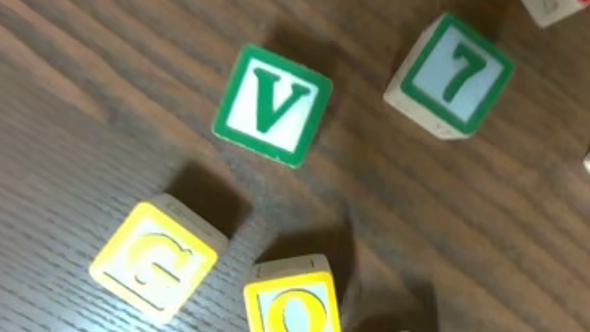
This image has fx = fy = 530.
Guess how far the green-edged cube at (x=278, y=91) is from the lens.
Around 16.5cm.

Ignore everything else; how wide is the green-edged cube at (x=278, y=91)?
The green-edged cube at (x=278, y=91): about 3.0cm.

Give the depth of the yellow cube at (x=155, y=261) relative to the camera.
Depth: 16.8cm.

